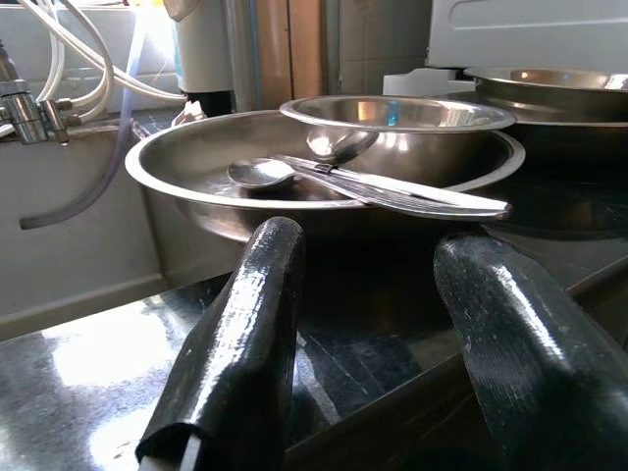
From where this photo was taken, how far away is point column 519, row 290? Use cm. A rough figure will do.

7 cm.

Depth estimate for point column 79, row 264, please. Use cm. A rough figure will do.

54 cm.

Tell me how far into the scene point column 323, row 313 sits, measured from the camera. Use cm. A rough figure will do.

13 cm.

Point column 339, row 135 is less than 50 cm from camera, true? (Y/N)

Y.

What distance is there between point column 488, row 19 and point column 323, row 313? Use cm. A rough figure will do.

52 cm.

What is the depth value of point column 488, row 19? Use cm. A rough figure will do.

50 cm.

How far away does point column 239, row 290 sit from the point where this was shot? Use cm. A rough figure will do.

7 cm.

Point column 369, row 389 is how far from point column 519, row 290? Use cm. A rough figure will do.

5 cm.

